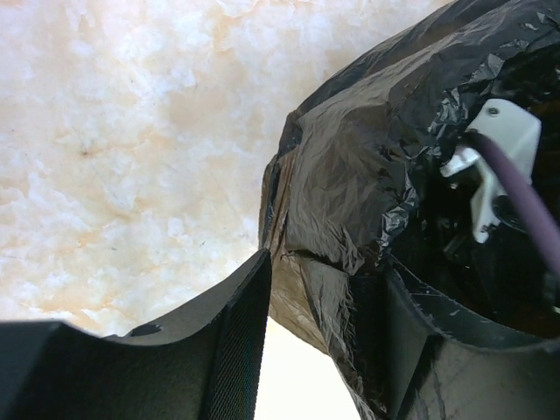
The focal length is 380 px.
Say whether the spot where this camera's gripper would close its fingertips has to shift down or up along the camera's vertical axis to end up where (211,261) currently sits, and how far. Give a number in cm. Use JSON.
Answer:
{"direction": "down", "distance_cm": 2.7}

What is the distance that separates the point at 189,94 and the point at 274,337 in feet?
0.773

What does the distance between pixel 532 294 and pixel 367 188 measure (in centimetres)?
16.0

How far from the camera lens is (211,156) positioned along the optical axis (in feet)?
1.133

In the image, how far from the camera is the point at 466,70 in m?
0.111

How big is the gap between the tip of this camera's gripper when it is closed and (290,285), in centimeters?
3.2

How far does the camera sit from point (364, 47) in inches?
13.92

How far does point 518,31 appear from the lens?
0.367 ft

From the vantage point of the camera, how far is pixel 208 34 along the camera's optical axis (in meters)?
0.337

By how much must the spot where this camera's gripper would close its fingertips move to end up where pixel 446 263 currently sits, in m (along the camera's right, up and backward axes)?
(0.089, -0.015, -0.081)

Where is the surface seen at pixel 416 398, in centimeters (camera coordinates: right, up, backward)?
(2.8, -3.9, -7.4)

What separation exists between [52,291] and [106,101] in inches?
6.55

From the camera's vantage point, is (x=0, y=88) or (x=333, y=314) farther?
(x=0, y=88)

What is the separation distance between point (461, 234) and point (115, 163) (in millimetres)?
281

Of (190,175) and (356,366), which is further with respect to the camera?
(190,175)

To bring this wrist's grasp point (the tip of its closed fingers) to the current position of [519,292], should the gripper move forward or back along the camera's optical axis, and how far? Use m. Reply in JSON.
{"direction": "forward", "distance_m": 0.066}

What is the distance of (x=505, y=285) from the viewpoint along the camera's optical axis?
220 millimetres

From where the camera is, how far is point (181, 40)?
1.099 ft

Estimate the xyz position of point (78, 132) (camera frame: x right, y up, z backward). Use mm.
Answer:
(-166, 64, -332)

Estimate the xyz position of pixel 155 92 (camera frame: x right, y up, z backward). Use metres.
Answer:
(-0.105, 0.101, -0.336)

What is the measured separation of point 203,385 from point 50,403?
34 millimetres

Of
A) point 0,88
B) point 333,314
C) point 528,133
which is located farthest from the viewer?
point 0,88

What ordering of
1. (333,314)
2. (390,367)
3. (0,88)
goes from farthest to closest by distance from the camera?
(0,88) > (333,314) > (390,367)

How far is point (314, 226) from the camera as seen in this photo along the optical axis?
14.3 cm

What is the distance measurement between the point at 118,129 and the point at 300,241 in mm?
246

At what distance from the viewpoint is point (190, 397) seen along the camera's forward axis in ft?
0.206

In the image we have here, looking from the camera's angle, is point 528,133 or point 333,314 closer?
point 333,314
